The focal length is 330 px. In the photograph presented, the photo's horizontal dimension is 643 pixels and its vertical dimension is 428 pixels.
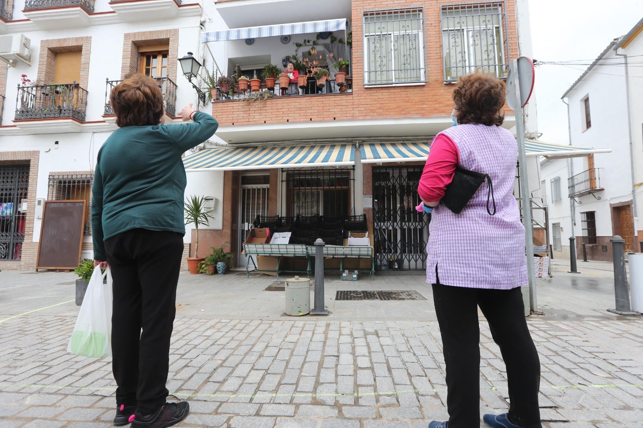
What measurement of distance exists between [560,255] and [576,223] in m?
2.75

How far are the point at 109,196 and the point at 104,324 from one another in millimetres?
782

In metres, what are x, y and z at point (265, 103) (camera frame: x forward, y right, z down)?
(8.17, -1.37, -2.74)

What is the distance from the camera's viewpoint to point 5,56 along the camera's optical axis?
34.0 feet

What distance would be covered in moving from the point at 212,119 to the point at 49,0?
12944mm

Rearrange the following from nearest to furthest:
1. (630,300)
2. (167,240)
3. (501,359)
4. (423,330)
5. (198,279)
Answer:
1. (167,240)
2. (501,359)
3. (423,330)
4. (630,300)
5. (198,279)

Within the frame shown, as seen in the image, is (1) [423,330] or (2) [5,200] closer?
(1) [423,330]

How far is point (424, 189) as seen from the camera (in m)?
1.64

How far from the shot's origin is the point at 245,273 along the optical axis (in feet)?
28.9

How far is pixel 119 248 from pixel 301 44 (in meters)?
9.34

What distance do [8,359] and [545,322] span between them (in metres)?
5.58

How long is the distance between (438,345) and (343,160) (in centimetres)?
446

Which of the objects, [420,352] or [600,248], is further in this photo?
[600,248]

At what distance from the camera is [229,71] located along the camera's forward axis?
10.1m

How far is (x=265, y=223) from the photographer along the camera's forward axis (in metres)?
8.91

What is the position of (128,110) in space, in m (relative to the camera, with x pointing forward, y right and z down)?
(1.92, -1.12, -0.60)

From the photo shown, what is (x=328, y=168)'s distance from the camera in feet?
30.5

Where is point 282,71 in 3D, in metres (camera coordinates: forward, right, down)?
(9.23, -1.09, -3.99)

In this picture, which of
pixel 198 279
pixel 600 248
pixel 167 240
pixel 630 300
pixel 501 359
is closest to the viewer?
pixel 167 240

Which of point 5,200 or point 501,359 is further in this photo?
point 5,200

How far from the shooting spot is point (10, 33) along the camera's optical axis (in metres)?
10.9

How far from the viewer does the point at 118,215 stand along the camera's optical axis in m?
1.82

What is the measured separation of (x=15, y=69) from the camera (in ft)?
35.5
